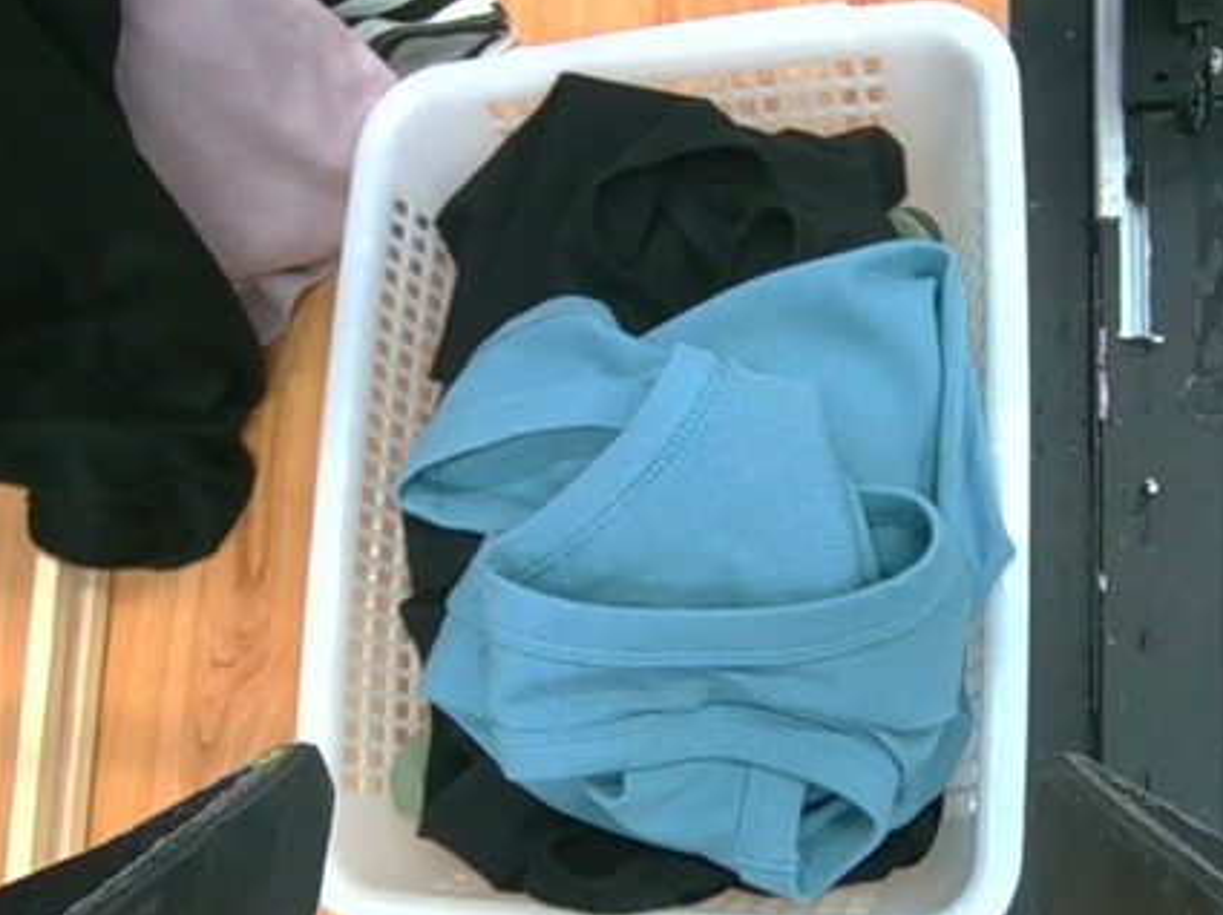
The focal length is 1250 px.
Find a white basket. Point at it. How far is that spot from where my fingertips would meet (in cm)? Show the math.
Where the fingertips would meet: at (678, 786), depth ≈ 14.9 cm
White basket: at (833, 67), depth ≈ 47.6 cm
Forward = object depth - fingertip depth = 47.6 - 14.9 = 32.7 cm
Right of the fingertips ≈ 5.7 cm
Down from the fingertips ≈ -23.6 cm
Total distance = √(forward² + right² + down²) = √(32.7² + 5.7² + (-23.6)²) = 40.7 cm
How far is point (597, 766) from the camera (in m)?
0.395
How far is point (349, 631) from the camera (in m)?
0.482
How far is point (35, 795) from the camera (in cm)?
58.5
